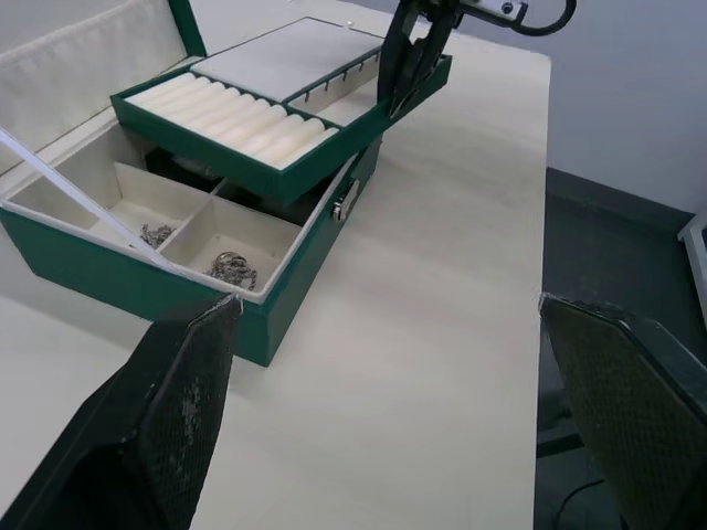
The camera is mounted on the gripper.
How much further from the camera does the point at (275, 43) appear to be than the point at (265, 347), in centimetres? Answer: ~12.9 cm
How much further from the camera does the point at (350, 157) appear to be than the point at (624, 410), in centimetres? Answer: ~23.8 cm
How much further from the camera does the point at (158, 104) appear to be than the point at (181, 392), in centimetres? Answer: ~22.4 cm
